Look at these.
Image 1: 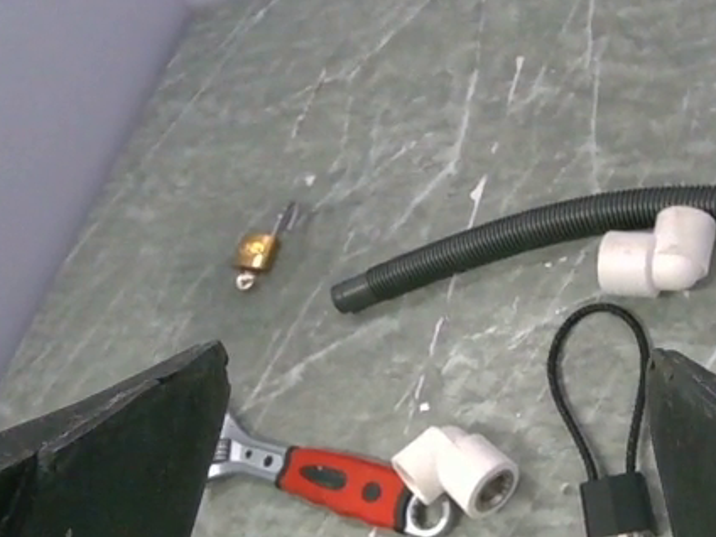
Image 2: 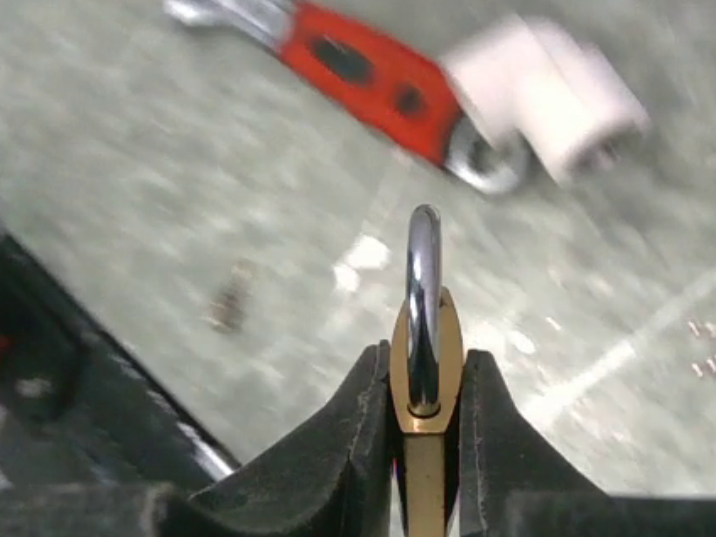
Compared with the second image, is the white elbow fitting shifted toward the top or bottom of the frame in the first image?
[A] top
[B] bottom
[B] bottom
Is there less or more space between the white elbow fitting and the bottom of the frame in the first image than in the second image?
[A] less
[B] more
[A] less
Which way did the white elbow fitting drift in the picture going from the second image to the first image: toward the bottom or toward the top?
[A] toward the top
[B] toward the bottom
[B] toward the bottom
